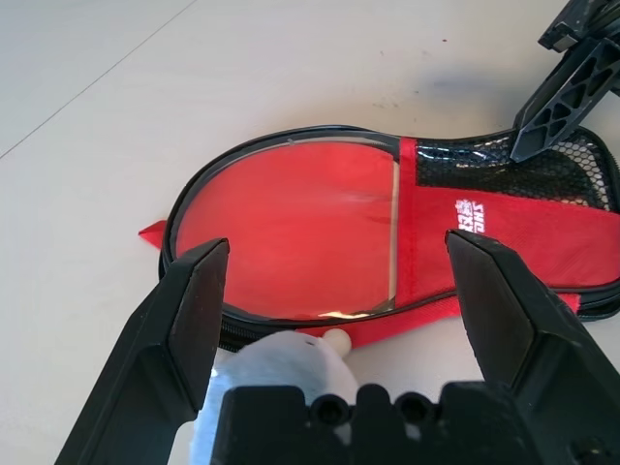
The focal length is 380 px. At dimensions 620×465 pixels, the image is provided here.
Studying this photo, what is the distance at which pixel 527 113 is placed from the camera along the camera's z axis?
0.240m

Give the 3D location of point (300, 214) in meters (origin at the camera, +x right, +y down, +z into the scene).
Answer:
(-0.006, -0.014, 0.258)

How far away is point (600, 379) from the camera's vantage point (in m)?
0.064

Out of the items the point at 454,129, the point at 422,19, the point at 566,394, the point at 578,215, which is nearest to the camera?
the point at 566,394

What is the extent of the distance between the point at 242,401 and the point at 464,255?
0.074 m

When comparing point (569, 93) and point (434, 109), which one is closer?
point (569, 93)

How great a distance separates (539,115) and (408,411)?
23.5 centimetres

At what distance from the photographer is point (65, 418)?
0.212 m

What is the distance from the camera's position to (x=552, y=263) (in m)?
0.201

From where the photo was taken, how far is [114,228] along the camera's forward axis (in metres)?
0.300

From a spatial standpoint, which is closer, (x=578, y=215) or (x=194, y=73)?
(x=578, y=215)

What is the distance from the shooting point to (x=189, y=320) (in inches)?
3.48

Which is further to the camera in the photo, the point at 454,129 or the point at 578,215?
the point at 454,129

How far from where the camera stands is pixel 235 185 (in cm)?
28.1

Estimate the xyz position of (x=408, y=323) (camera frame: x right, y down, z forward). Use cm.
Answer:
(5.4, 4.8, 21.0)

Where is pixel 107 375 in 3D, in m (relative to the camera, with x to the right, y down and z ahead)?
(-0.037, 0.026, 0.070)

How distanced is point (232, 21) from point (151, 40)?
4.42 inches

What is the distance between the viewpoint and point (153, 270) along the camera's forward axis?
0.887ft

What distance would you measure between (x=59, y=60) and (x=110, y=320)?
43.5 centimetres

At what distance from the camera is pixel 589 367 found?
0.066 meters

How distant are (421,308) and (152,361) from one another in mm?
162

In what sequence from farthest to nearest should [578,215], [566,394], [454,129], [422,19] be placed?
[422,19], [454,129], [578,215], [566,394]

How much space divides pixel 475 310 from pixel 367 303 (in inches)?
4.60
